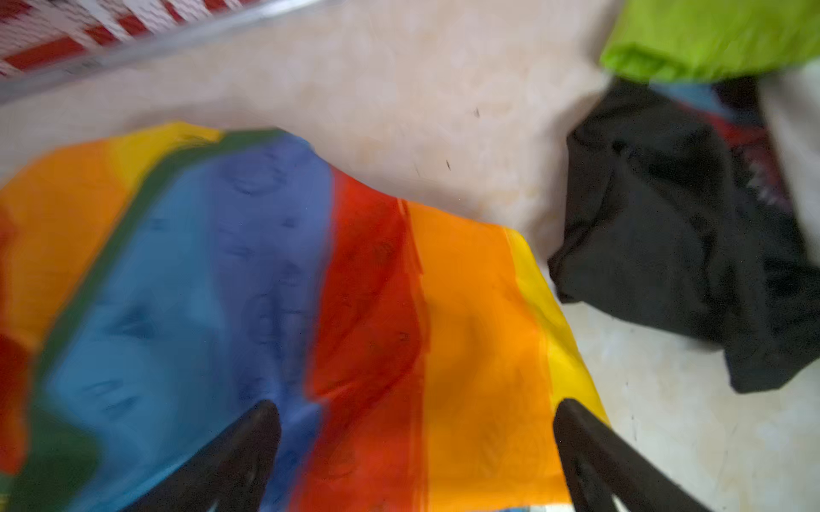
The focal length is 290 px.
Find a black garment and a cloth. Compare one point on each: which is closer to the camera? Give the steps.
Black garment: pixel (681, 257), depth ≈ 16.8 cm
Cloth: pixel (696, 39), depth ≈ 19.8 cm
Depths: 16.8 < 19.8
Closer: black garment
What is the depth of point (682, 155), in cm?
18.2
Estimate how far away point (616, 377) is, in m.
0.204
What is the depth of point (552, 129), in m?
0.231
